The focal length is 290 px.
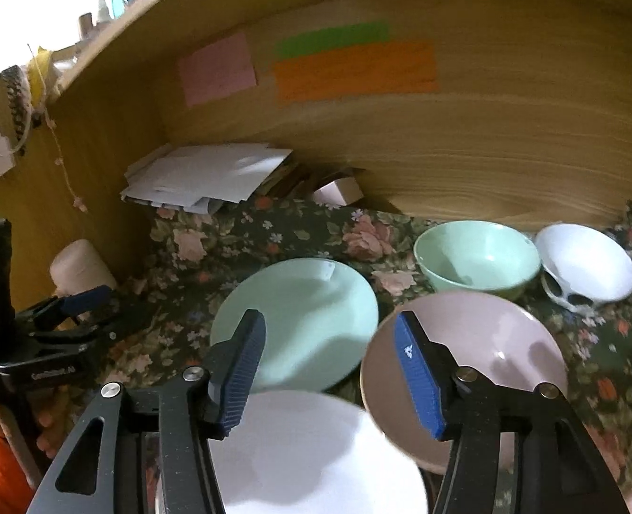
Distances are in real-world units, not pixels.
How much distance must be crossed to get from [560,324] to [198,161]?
0.50 metres

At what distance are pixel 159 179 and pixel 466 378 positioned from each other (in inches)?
16.45

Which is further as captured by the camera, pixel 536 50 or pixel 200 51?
pixel 200 51

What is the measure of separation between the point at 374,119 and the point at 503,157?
0.551 ft

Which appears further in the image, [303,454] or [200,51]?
[200,51]

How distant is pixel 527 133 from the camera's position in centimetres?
25.2

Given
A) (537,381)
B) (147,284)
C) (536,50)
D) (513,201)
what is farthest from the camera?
(147,284)

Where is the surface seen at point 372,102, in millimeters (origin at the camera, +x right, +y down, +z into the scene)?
(67, -186, 315)

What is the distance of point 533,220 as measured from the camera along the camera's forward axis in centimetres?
31.4

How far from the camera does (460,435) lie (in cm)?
5.2

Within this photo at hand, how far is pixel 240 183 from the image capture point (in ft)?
1.00

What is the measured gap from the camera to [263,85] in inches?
13.79

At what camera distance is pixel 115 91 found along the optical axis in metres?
0.34

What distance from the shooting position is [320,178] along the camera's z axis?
357 mm

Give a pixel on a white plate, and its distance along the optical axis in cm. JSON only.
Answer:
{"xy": [307, 473], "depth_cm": 18.1}

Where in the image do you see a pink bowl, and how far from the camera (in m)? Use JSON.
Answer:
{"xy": [501, 339], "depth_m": 0.209}

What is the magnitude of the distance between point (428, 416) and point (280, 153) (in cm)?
33.5

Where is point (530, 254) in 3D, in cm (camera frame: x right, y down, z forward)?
(23.7, 0.0, 26.1)

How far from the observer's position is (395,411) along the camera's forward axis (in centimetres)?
18.6

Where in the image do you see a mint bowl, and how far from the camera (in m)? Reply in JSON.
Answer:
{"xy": [478, 259], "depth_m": 0.327}

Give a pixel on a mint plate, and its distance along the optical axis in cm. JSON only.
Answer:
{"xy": [298, 320], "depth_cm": 31.9}
